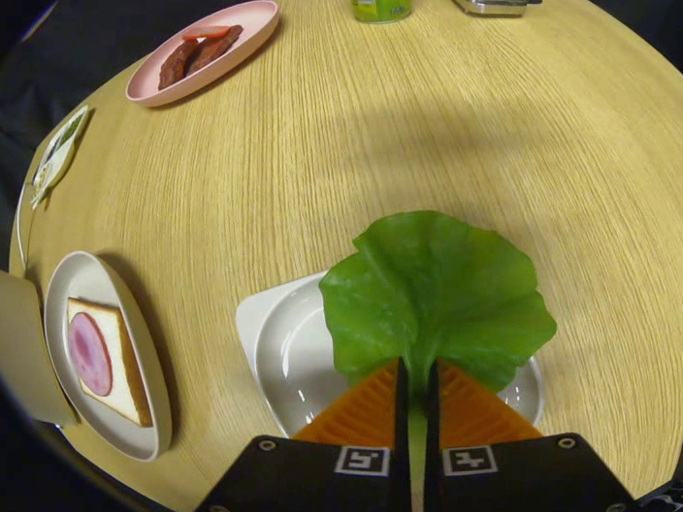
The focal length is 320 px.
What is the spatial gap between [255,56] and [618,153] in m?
0.35

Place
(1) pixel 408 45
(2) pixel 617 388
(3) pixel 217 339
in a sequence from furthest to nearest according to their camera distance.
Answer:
(1) pixel 408 45 → (3) pixel 217 339 → (2) pixel 617 388

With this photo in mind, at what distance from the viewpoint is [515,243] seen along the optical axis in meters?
0.15

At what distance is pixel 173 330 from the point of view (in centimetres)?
19.7

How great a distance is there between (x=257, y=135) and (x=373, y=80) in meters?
0.10

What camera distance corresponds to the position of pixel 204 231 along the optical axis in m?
0.21

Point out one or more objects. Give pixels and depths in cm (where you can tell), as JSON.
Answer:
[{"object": "wooden table", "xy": [566, 166], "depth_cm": 15.6}, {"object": "green leaf", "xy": [435, 297]}, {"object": "white tray", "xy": [274, 340], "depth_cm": 17.1}, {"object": "pink plate", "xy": [245, 30], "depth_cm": 28.6}, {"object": "oval white plate", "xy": [80, 282]}]

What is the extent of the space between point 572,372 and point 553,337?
27mm

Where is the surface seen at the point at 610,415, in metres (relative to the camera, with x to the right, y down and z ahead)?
(0.143, 0.113, 0.111)

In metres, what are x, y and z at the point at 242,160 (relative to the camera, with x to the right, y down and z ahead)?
(-0.076, -0.077, 0.217)

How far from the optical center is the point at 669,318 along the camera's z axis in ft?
0.37

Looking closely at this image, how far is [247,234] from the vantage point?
19.8 cm

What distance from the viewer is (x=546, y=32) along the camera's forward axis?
18.9cm

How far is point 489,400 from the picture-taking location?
9.6 centimetres

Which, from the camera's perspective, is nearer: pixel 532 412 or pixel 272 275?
pixel 532 412

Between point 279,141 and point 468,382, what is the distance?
208 mm

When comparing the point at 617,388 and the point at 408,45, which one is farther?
the point at 408,45

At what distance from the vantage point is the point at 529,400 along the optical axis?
126mm
